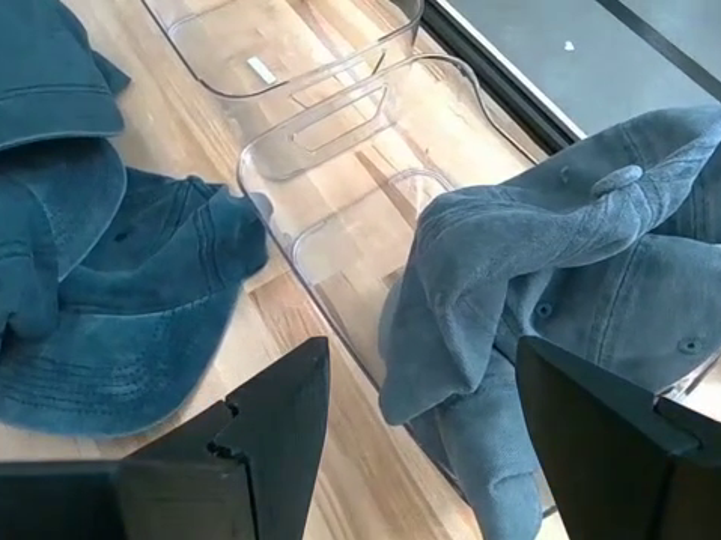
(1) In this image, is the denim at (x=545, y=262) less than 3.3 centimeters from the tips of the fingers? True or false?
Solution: False
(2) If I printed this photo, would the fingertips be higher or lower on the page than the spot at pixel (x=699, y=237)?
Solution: Lower
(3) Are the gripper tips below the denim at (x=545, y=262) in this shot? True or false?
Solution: True
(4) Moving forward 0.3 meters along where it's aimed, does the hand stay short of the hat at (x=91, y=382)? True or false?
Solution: False
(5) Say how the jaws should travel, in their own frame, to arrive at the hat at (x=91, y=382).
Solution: 194 millimeters to the left, then 114 millimeters down, then 160 millimeters forward
